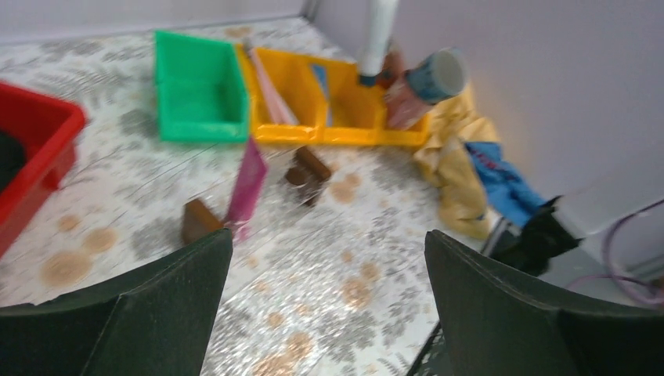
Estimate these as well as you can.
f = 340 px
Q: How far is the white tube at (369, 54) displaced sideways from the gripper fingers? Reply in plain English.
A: I need to move sideways to line up with the white tube at (369, 54), and the move is 5.0 cm right.
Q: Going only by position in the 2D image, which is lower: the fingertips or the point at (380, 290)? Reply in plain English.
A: In the 2D image, the point at (380, 290) appears lower than the fingertips.
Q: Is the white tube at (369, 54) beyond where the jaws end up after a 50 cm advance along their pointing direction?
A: no
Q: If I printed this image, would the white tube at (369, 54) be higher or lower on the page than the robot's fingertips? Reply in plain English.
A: In the image, the white tube at (369, 54) appears higher than the robot's fingertips.
